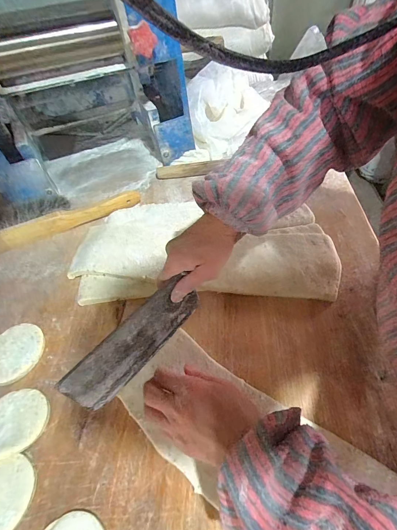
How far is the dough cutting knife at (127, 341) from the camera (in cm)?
33.4
